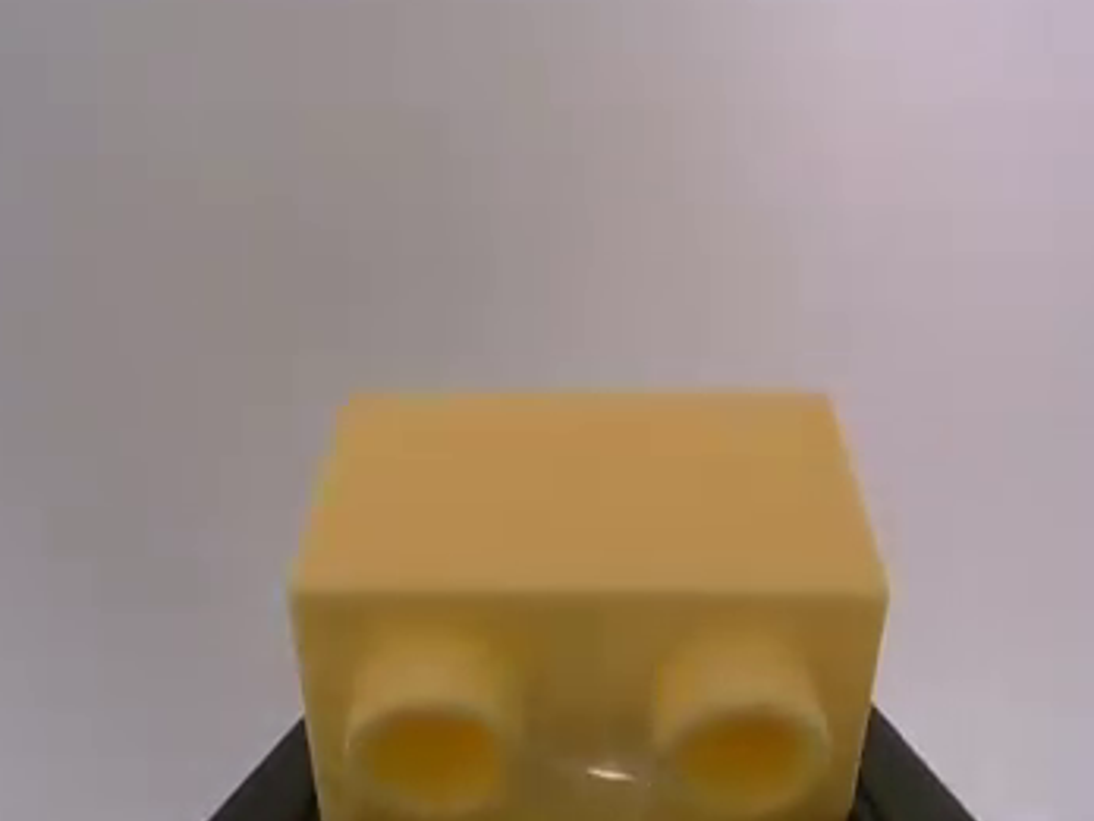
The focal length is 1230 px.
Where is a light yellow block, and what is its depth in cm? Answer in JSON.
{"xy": [589, 618], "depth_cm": 6.6}
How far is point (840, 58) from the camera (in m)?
0.153
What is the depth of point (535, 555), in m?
0.067
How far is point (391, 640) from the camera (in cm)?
6.7
